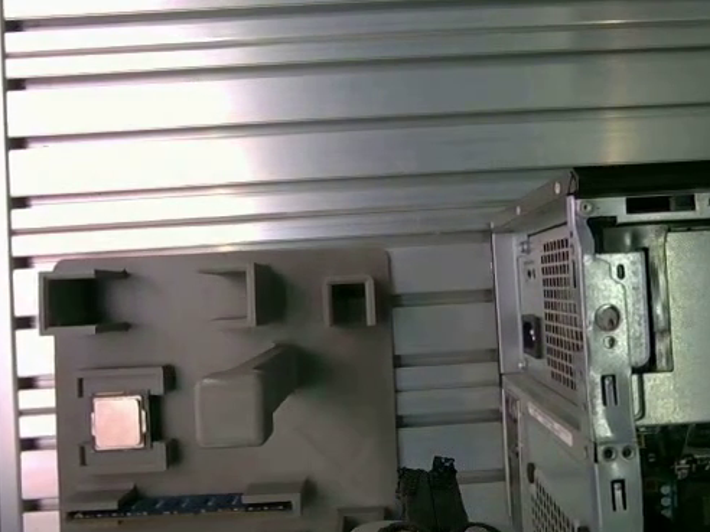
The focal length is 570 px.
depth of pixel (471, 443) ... 15 inches
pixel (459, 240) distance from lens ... 15 inches
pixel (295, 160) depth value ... 15 inches
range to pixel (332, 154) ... 15 inches
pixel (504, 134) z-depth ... 15 inches
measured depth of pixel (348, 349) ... 15 inches
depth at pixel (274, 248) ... 15 inches
